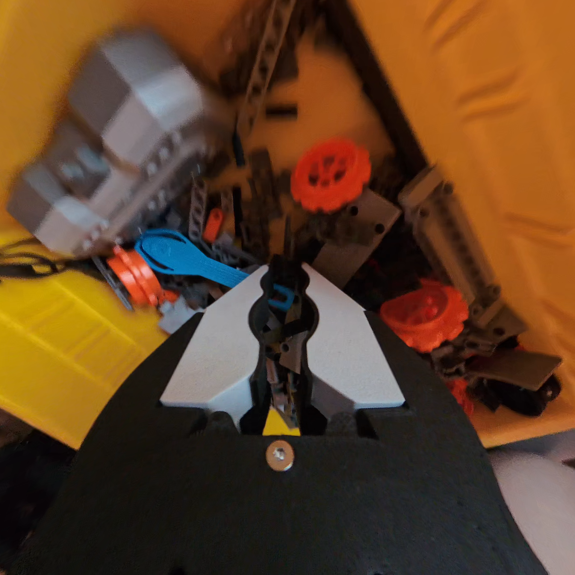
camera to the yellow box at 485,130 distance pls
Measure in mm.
approximately 75 mm
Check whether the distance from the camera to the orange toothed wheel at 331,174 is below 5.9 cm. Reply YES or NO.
NO
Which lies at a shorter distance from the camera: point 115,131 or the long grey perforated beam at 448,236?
point 115,131
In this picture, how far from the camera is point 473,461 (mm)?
approximately 52 mm
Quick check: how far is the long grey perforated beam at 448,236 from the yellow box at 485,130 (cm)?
approximately 5.4 cm
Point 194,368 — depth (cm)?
approximately 7.3 cm
